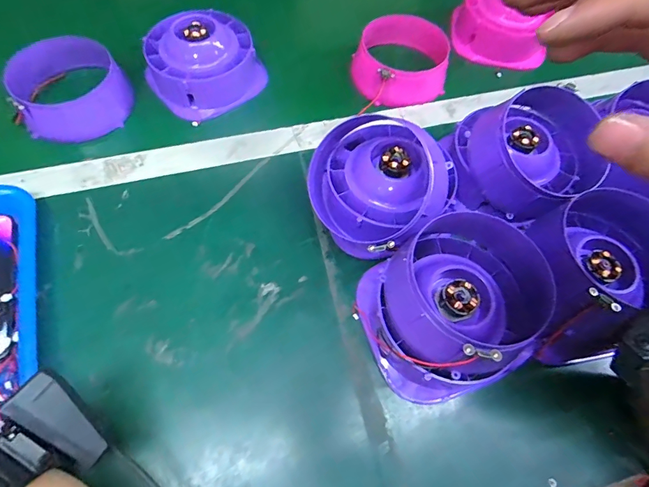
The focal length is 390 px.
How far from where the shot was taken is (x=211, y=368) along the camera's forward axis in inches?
13.74

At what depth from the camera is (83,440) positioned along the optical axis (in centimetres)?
26.2

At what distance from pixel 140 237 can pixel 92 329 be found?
9.9 centimetres

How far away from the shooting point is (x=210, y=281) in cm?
38.2

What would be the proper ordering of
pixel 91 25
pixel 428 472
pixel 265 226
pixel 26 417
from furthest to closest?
pixel 91 25 > pixel 265 226 > pixel 428 472 > pixel 26 417

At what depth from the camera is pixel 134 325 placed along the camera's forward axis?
0.36 m

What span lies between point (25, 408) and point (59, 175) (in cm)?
26.6

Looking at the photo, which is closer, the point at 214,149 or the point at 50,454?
the point at 50,454

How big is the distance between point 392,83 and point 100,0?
0.66 m

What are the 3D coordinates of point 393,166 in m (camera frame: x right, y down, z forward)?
(0.066, -0.073, 0.370)

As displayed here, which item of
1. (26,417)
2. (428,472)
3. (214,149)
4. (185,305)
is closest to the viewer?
(26,417)

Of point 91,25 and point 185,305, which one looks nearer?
point 185,305

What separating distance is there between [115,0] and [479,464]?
0.98m

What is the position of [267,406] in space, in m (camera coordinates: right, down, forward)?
(-0.050, 0.141, 0.343)

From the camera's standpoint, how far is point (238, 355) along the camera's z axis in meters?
0.36

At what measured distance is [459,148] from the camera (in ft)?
1.35

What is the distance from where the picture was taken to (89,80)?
49.2cm

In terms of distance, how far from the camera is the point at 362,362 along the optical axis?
35.7cm

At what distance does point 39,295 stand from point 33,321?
1.22 inches

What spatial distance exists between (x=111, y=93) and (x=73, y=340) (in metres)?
0.28

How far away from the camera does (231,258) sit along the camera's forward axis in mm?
393

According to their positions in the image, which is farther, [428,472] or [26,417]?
[428,472]

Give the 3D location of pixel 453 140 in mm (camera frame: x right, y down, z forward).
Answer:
(141, -113, 425)
